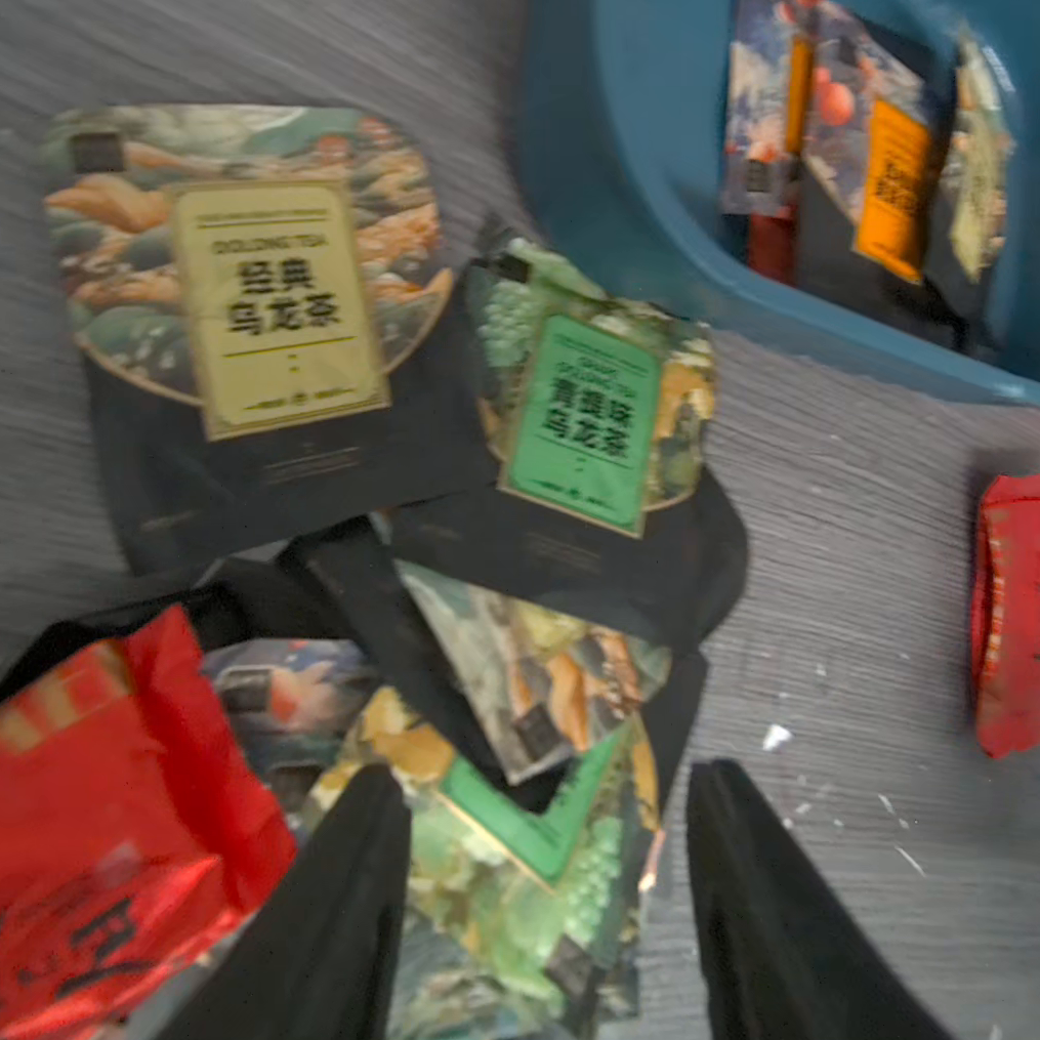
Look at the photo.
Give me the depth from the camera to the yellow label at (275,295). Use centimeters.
Close to 14.7 centimeters.
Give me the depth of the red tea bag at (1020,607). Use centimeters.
Close to 27.2 centimeters.
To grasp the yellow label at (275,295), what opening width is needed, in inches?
Probably around 1.5 inches.
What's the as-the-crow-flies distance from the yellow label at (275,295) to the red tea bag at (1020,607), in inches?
It's about 11.6 inches.
